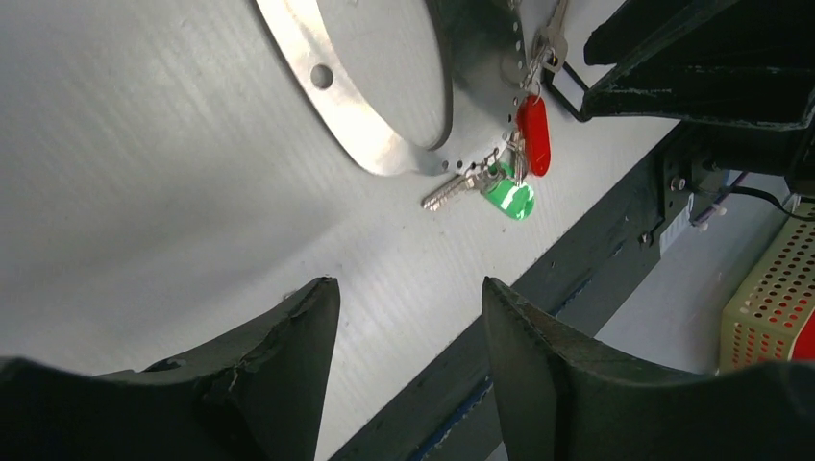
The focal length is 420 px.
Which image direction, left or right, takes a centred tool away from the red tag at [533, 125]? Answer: Left
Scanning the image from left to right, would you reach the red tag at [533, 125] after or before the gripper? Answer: After
